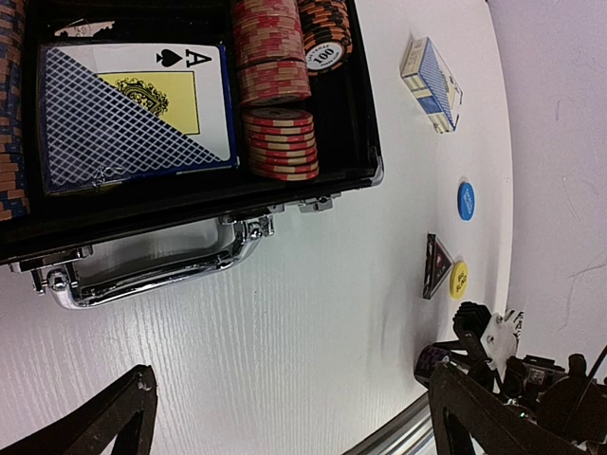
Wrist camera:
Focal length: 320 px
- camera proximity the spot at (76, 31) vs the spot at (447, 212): The spot at (76, 31).
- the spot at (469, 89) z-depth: 40.6 cm.
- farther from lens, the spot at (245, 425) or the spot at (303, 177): The spot at (245, 425).
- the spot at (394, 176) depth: 28.1 cm.
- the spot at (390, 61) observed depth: 27.7 cm.
